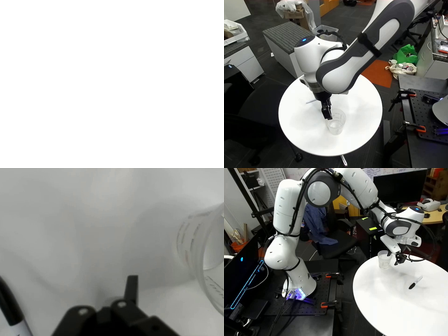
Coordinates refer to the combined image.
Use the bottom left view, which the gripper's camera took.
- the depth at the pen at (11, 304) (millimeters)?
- approx. 247 mm
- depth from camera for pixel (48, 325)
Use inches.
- approx. 10.2 in
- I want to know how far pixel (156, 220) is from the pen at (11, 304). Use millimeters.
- approx. 170 mm
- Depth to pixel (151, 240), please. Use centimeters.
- approx. 24.4 cm
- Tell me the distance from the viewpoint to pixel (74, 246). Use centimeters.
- approx. 24.5 cm
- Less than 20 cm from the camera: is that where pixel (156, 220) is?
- no
